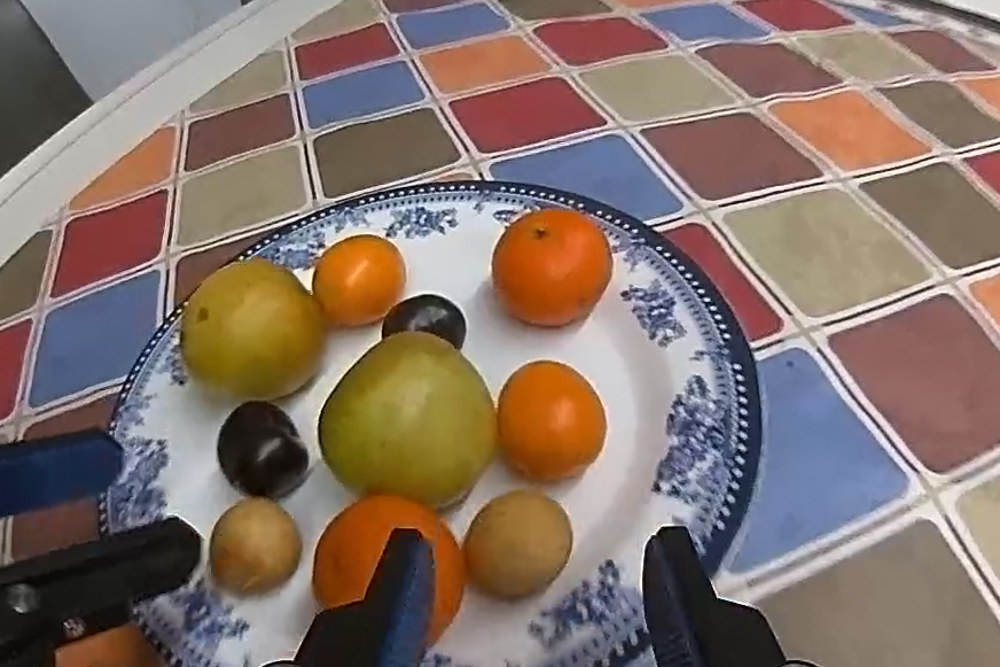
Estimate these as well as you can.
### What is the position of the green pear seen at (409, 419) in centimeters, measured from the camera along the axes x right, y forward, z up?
(-3.2, 17.5, -1.5)

